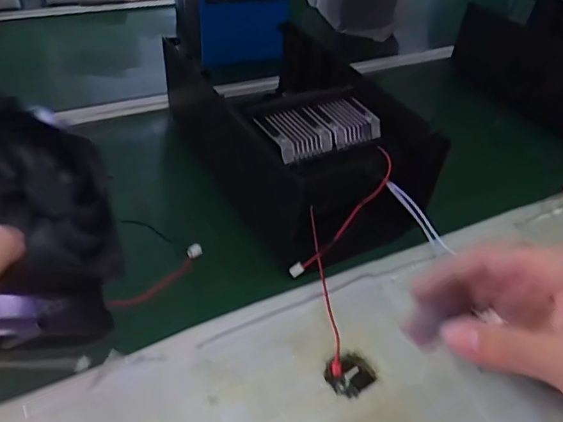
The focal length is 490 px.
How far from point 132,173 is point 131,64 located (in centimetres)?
75.3

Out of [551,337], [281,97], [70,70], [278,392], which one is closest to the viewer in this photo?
[551,337]

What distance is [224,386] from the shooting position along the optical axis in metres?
0.411

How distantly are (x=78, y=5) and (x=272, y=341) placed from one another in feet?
3.125

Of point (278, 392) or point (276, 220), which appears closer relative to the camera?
point (278, 392)

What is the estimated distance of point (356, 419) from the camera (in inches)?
15.85

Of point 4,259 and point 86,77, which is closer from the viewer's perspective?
point 4,259

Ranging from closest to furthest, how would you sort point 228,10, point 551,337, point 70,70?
point 551,337, point 228,10, point 70,70

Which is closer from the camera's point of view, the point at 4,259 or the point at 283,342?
the point at 4,259

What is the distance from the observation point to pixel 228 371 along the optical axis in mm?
422

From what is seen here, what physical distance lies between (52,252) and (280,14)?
66.7cm

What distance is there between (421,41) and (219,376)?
1.815 meters

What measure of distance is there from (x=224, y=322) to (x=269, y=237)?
0.371 ft

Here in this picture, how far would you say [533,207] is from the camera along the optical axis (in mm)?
643

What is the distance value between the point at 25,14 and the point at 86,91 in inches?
10.03

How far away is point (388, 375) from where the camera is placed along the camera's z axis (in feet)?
1.398

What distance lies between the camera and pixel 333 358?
17.07 inches

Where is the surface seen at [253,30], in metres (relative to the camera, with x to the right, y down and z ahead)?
(-0.049, -0.316, 0.849)

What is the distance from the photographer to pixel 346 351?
0.449 m

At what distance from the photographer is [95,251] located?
363 mm

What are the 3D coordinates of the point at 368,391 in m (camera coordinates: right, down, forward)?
(0.075, 0.156, 0.418)

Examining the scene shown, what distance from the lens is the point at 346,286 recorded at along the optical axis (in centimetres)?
51.6

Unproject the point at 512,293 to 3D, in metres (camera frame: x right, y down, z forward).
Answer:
(0.128, 0.045, 0.268)
